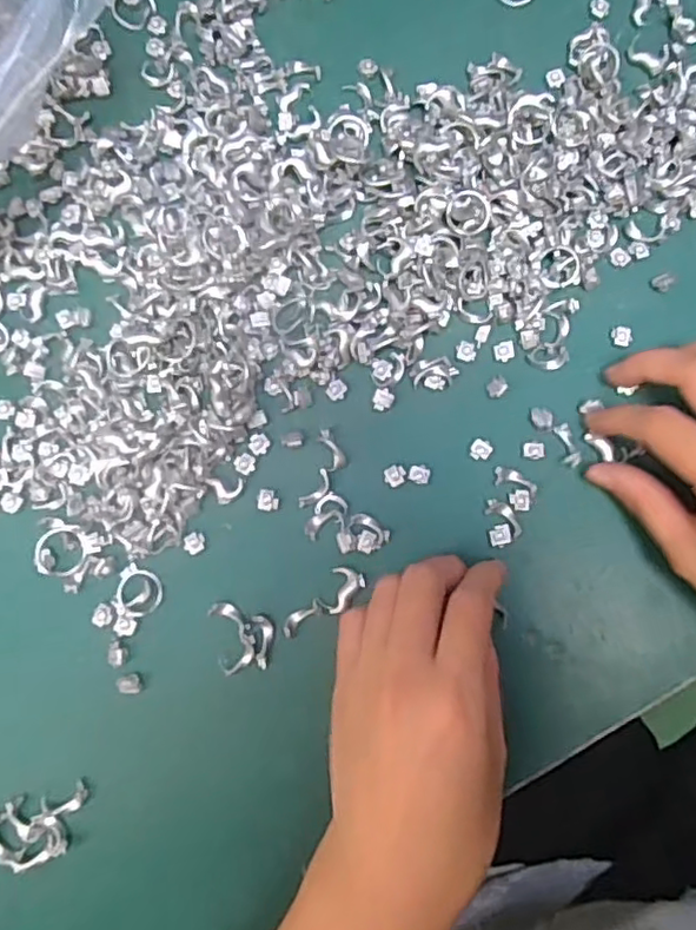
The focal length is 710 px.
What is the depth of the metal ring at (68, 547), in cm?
31.3
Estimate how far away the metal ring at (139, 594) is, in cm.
31.1
